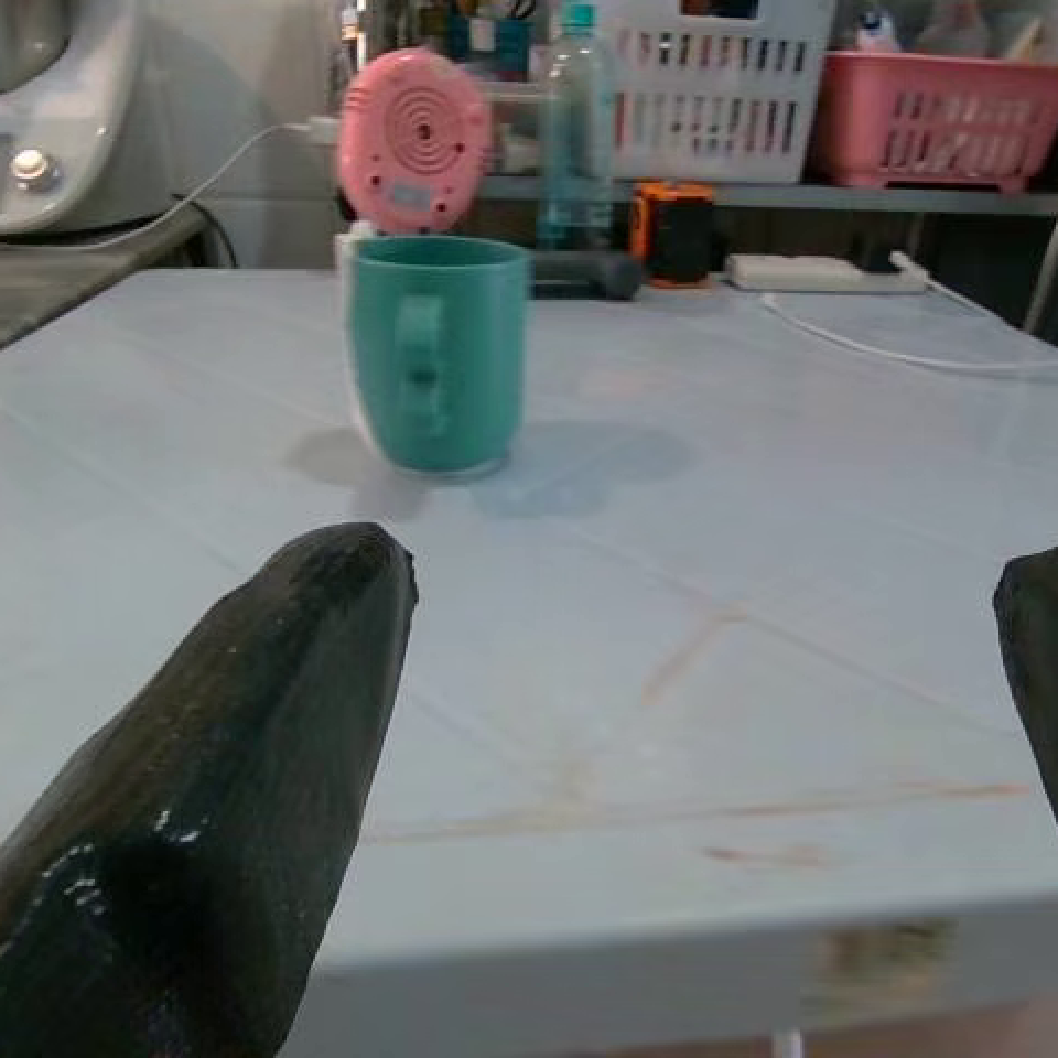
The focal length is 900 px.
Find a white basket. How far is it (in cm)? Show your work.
Location: (717, 89)
Endpoints: (620, 91), (816, 91)
Span in pixels = 816 − 620 = 196 px
True span ≈ 18.3 cm
Depth = focal length × true span ÷ span in pixels = 900 × 18.3 ÷ 196 = 84.0 cm
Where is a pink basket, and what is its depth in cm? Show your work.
Location: (902, 120)
Endpoints: (817, 118), (1057, 127)
Span in pixels = √((1057 − 817)² + (127 − 118)²) = 240 px
True span ≈ 24.3 cm
Depth = focal length × true span ÷ span in pixels = 900 × 24.3 ÷ 240 = 91.1 cm
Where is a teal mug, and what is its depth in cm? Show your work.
Location: (437, 314)
Endpoints: (351, 354), (523, 354)
Span in pixels = 523 − 351 = 172 px
True span ≈ 7.2 cm
Depth = focal length × true span ÷ span in pixels = 900 × 7.2 ÷ 172 = 37.7 cm
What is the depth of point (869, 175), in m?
0.875
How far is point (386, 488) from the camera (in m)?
0.391
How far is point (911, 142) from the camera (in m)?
0.867
